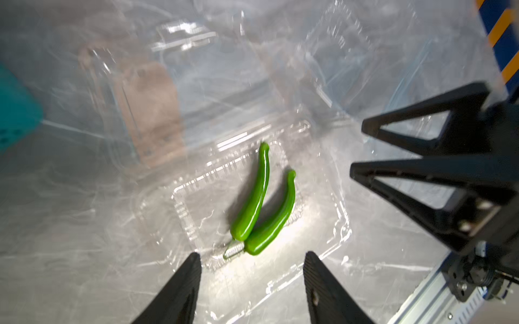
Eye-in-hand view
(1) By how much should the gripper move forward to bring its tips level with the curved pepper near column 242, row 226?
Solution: 7.9 centimeters
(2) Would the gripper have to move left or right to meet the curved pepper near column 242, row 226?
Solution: left
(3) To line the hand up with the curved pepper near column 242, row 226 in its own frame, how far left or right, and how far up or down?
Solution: left by 1.3 centimeters and down by 5.8 centimeters
